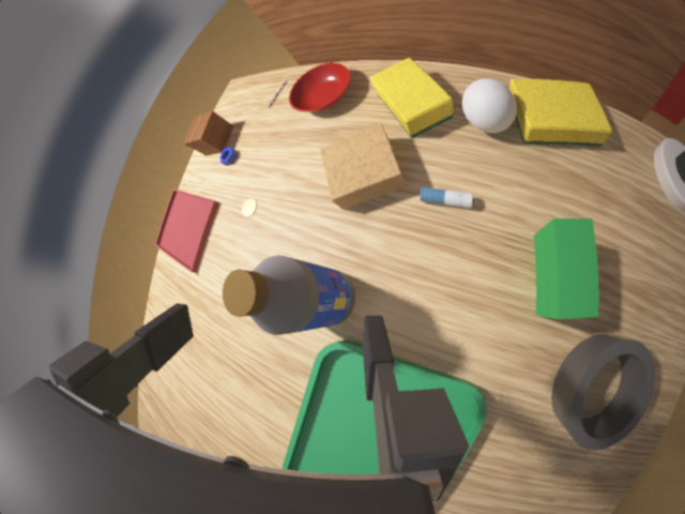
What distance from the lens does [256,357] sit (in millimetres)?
300

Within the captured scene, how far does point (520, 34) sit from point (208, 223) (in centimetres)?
61.8

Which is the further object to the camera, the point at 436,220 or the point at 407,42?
the point at 407,42

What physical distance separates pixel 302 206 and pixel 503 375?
0.915ft

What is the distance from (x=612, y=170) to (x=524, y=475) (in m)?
0.33

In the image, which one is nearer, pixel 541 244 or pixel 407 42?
pixel 541 244

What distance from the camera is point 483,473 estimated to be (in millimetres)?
178

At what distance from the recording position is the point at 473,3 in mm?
256

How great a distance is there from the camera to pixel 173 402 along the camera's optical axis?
14.23 inches

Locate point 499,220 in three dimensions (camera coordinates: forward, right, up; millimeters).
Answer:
(218, 147, 35)

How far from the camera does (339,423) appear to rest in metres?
0.24

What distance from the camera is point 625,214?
158 mm

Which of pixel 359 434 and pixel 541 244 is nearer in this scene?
pixel 541 244

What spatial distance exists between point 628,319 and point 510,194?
0.18 meters

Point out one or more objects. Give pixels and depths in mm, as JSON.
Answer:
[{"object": "coin", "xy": [248, 207], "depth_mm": 338}, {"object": "block", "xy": [566, 269], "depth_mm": 143}, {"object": "sponge", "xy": [413, 96], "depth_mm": 234}, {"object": "ball", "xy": [489, 105], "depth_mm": 186}, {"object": "battery", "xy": [446, 197], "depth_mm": 228}, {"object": "tray", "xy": [349, 419], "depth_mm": 241}]

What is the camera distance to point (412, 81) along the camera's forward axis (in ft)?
0.78

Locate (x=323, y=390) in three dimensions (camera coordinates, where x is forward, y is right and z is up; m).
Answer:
(0.257, -0.020, -0.141)

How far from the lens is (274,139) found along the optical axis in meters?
0.34
